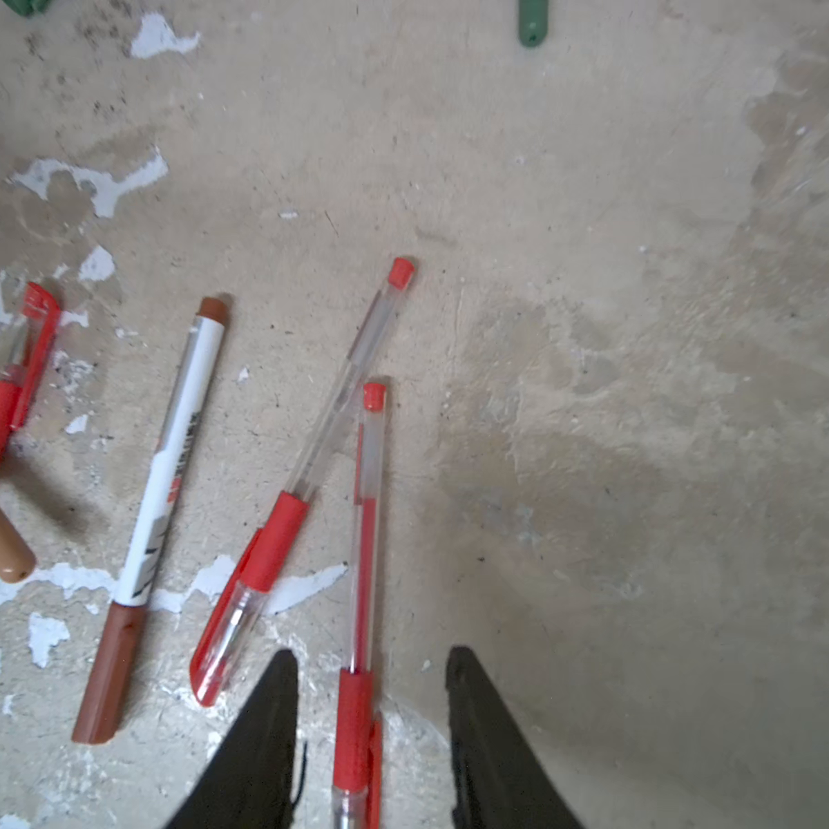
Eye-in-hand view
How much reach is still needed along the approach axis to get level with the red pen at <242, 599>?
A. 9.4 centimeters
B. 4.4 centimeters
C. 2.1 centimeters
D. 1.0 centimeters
B.
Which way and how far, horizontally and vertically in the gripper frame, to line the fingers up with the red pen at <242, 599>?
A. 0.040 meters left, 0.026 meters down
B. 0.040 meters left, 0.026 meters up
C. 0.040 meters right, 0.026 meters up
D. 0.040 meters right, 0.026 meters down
A.
